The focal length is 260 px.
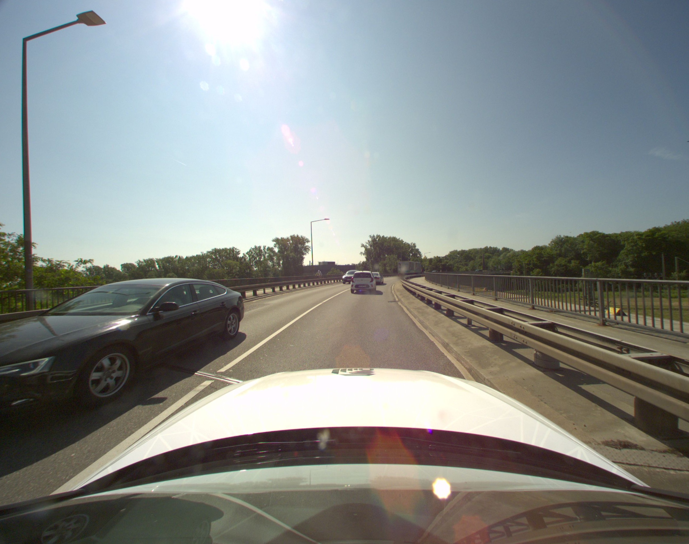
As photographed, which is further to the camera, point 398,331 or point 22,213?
point 22,213

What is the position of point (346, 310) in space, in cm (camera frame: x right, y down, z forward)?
(-9, 144, 942)

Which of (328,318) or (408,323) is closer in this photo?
(408,323)

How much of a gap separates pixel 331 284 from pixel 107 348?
24.9m

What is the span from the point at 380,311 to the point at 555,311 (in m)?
5.05

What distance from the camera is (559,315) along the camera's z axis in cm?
662

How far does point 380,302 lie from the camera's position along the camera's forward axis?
1172 centimetres

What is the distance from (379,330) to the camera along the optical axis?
6.26 m

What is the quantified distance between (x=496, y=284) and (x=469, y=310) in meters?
5.95

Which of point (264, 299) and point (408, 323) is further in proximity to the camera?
point (264, 299)

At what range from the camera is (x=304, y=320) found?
299 inches

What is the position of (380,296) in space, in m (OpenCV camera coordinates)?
(1.74, 1.44, 14.56)

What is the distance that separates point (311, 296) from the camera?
14.7 meters

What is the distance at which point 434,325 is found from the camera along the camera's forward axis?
636cm

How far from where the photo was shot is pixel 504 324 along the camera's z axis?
156 inches

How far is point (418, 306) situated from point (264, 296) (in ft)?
29.7

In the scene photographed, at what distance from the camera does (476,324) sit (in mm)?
5944

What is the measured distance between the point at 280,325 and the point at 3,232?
8691mm

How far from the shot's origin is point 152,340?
12.0ft

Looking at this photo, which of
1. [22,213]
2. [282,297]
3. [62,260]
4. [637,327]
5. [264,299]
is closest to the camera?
[637,327]

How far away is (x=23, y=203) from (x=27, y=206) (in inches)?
4.2

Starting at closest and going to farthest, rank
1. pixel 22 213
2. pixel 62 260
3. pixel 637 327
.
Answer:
pixel 637 327, pixel 22 213, pixel 62 260

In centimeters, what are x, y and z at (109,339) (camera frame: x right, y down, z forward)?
(-307, 87, 330)
